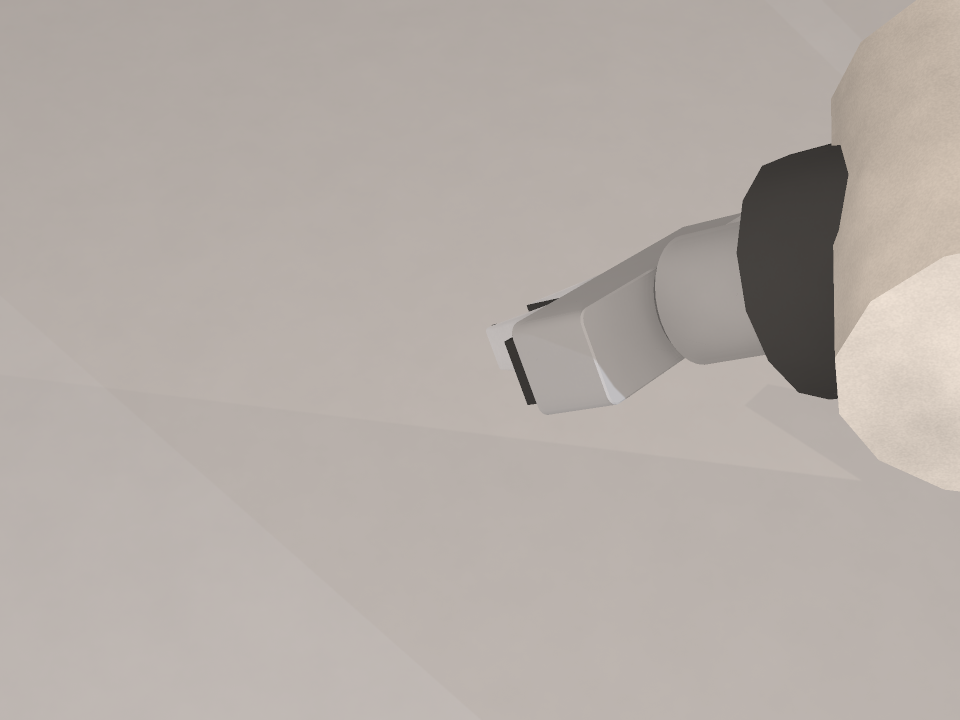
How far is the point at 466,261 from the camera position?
1750 mm

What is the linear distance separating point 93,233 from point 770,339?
1433 millimetres

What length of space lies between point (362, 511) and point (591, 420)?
0.26m

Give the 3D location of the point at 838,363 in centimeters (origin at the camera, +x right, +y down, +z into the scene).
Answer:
(9.8, 0.1, 41.6)

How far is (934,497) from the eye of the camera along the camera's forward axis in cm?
152.0

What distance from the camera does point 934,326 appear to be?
401 mm

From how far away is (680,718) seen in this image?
1.36 metres

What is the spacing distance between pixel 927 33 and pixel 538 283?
128.3 cm

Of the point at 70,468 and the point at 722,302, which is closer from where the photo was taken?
the point at 722,302

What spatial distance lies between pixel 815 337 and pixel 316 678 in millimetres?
1007

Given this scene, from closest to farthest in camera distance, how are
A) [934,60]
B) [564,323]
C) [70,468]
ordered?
[934,60]
[564,323]
[70,468]

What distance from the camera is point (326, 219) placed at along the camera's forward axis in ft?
5.90

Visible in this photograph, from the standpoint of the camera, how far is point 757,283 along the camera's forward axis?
18.25 inches

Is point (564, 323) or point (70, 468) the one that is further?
point (70, 468)

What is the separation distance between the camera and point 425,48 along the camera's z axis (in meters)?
2.02

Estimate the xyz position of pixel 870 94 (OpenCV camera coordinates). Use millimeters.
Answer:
(116, -79, 452)

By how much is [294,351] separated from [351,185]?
0.28m

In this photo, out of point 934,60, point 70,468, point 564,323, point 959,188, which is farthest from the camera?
point 70,468

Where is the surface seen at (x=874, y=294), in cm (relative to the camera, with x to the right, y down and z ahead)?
(10.3, -1.7, 39.8)

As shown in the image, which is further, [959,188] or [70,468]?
[70,468]

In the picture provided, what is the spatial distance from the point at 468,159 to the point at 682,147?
0.871 ft

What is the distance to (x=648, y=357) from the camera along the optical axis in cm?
50.9

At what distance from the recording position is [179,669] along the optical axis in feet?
4.58
